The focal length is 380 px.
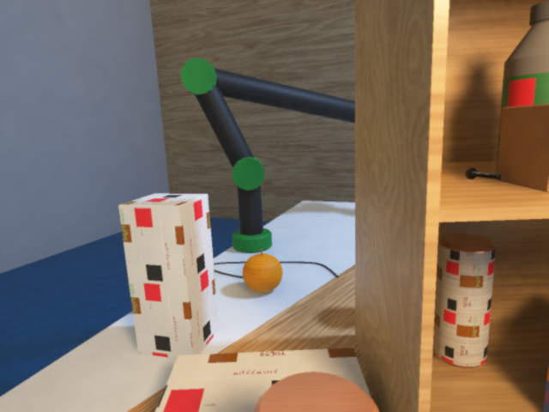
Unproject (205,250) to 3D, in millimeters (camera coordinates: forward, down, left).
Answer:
(467, 54, 85)

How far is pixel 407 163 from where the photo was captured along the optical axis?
9.63 inches

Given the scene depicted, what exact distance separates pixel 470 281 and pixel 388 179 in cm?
16.3

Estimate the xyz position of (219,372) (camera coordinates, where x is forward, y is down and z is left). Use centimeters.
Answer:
(35.8, 15.8, 5.2)

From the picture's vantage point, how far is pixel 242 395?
1.074 ft

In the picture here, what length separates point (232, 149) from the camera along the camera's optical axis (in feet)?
2.564

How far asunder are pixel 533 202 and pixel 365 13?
0.748ft

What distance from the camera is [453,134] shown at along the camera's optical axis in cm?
42.5

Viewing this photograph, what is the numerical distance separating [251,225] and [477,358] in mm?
511

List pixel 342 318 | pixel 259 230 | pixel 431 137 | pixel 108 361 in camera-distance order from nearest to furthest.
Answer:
pixel 431 137
pixel 108 361
pixel 342 318
pixel 259 230

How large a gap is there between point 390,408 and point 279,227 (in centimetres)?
71.4

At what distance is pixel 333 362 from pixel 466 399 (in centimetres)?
12.7

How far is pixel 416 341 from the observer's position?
0.239 metres

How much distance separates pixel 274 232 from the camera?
3.169 ft

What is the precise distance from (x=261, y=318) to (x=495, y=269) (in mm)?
307

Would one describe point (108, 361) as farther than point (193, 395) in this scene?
Yes

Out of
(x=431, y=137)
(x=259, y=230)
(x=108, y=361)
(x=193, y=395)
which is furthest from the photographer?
(x=259, y=230)

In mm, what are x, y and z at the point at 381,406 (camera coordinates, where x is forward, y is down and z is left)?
(346, 183, -98)

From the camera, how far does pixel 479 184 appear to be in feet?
0.932

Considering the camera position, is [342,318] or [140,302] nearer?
[140,302]

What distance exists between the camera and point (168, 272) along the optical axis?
0.427 m

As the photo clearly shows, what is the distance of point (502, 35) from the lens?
0.402 meters

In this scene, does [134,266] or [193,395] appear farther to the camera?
[134,266]
